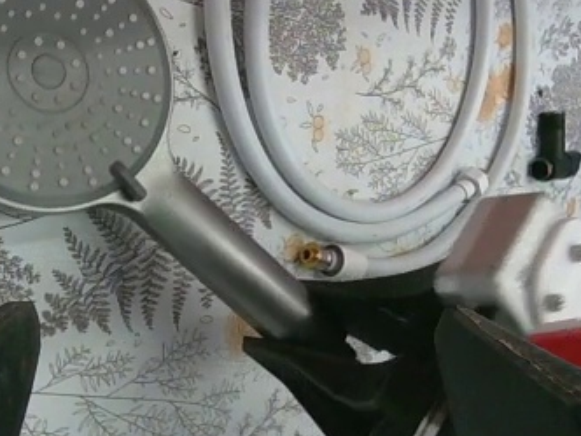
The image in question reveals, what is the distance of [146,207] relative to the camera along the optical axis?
30.0cm

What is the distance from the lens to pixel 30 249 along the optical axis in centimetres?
31.1

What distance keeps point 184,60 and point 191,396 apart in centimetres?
18.8

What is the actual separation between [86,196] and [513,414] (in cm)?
21.9

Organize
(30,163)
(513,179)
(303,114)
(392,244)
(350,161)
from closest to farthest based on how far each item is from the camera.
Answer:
(30,163) → (303,114) → (350,161) → (392,244) → (513,179)

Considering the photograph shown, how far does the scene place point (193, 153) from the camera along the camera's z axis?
37.0cm

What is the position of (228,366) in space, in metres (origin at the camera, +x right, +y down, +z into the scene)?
(-0.037, 0.089, 0.407)

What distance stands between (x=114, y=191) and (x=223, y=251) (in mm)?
56

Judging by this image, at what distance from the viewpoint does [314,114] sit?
0.434 m

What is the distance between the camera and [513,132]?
59.3cm

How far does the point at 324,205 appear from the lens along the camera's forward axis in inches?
17.26

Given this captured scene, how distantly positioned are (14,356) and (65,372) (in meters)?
0.212

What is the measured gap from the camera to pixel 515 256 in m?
0.202

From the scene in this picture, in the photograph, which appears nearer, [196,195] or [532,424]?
[532,424]

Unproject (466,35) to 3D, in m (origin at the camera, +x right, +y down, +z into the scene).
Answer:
(0.135, -0.140, 0.542)

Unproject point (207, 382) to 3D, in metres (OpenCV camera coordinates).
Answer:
(-0.049, 0.096, 0.397)

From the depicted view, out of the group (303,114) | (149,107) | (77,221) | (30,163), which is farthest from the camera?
(303,114)

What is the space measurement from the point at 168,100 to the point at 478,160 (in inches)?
13.51

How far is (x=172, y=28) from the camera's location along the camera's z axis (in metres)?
0.352

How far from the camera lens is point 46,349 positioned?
0.322 meters

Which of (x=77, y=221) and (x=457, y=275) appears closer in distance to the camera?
(x=457, y=275)

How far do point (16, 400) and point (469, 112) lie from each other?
1.528ft

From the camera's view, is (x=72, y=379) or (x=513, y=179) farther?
(x=513, y=179)
